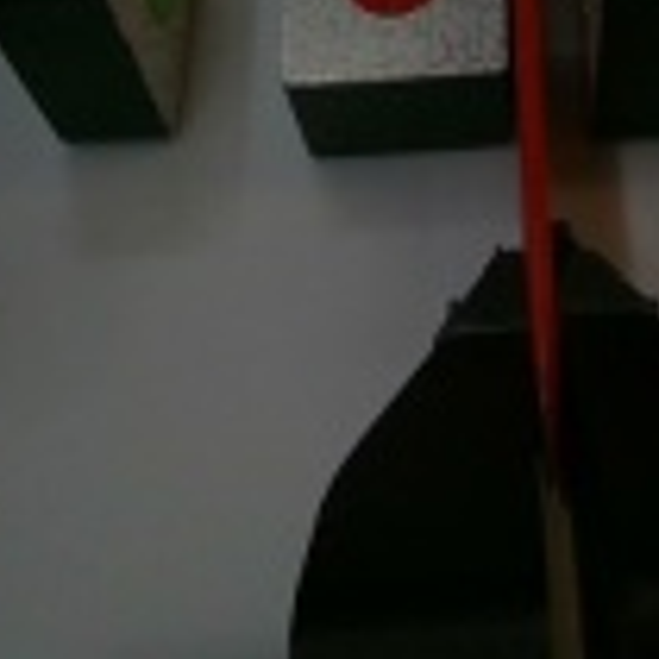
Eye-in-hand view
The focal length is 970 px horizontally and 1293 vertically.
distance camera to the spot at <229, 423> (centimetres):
14
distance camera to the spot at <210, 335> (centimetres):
15
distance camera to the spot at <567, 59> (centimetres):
15
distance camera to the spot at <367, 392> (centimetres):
14
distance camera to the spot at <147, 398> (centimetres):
15
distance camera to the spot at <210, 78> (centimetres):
16
